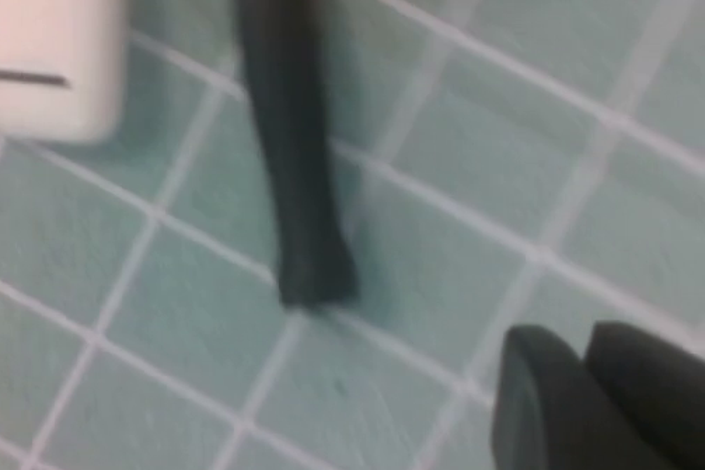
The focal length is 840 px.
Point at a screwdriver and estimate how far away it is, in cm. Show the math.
Location: (292, 135)
Edges: (249, 98), (324, 88)
Size in the image = √((324 − 249)² + (98 − 88)²) = 76 px
True size ≈ 2.2 cm
Depth = focal length × true size ÷ size in the image = 840 × 2.2 ÷ 76 = 24.3 cm
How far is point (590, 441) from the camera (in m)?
0.081
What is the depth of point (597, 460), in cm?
7.7
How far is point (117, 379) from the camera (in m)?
0.250
